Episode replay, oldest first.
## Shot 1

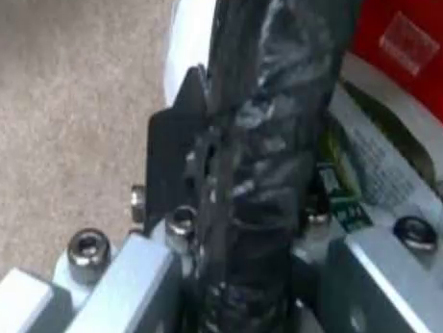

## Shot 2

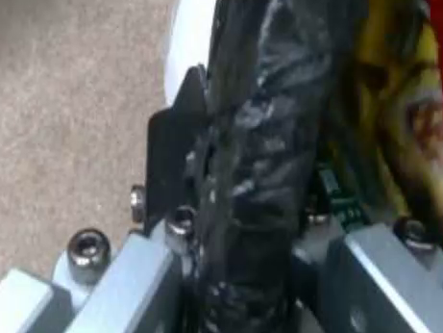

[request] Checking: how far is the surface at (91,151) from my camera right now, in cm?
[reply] around 40.7 cm
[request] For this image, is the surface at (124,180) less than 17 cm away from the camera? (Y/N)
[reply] N
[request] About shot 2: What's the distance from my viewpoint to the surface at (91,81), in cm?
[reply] around 41.9 cm
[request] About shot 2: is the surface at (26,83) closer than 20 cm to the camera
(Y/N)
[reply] N
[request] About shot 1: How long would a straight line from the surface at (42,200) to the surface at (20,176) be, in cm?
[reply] around 2.9 cm
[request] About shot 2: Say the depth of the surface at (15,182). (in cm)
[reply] around 39.9 cm
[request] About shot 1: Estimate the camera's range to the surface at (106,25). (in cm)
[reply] around 45.0 cm
